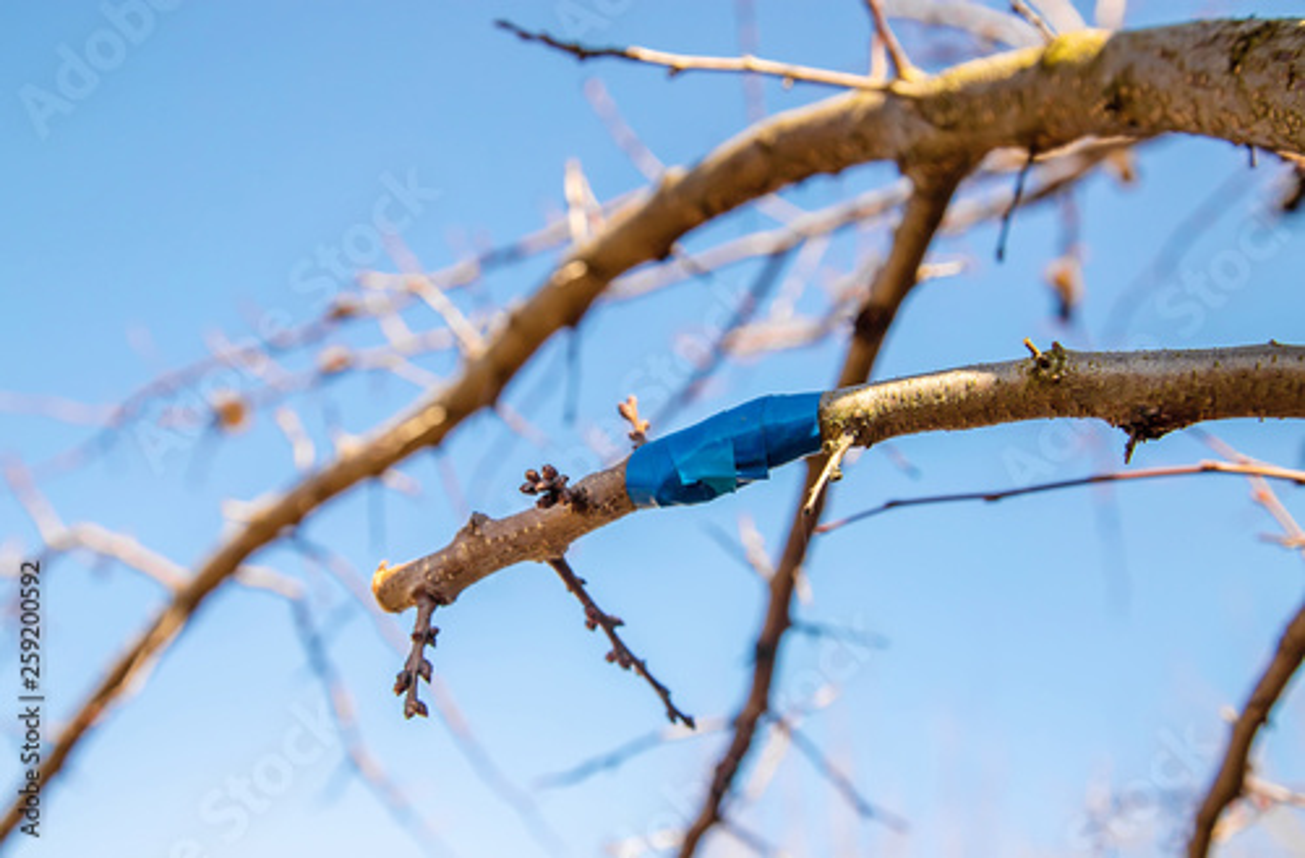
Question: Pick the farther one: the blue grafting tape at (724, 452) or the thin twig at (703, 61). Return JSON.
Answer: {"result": "thin twig"}

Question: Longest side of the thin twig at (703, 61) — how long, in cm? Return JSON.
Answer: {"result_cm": 13.5}

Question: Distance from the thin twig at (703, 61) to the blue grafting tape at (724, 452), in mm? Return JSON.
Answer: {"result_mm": 185}

